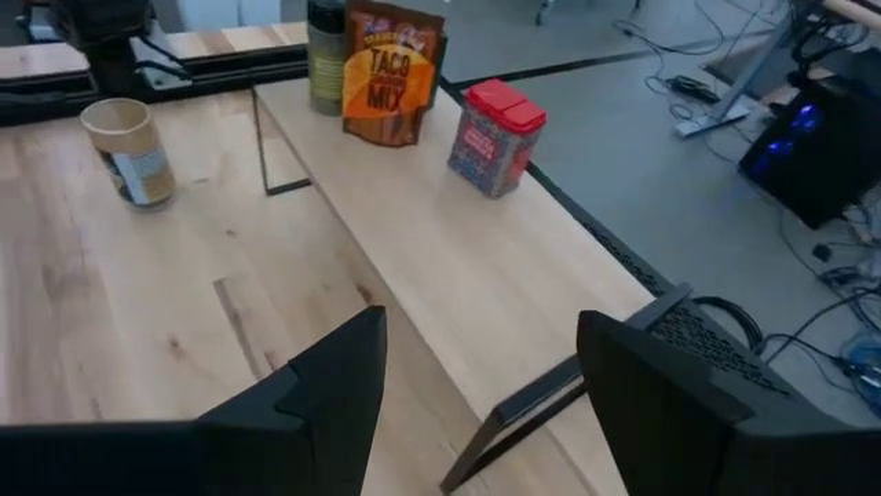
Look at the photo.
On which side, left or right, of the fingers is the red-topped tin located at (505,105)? It's right for the red-topped tin located at (505,105).
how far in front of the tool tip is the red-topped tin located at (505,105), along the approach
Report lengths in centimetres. About 29.5 centimetres.
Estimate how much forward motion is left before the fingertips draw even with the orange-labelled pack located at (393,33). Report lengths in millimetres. 309 millimetres or so.
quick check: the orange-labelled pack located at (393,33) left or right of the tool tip From what I can see, left.
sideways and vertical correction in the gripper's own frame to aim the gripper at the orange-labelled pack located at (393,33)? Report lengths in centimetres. Move the gripper 5.2 centimetres left and 9.4 centimetres up.
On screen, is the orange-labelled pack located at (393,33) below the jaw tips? No.
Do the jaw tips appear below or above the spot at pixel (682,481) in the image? The jaw tips appear above the spot at pixel (682,481) in the image.
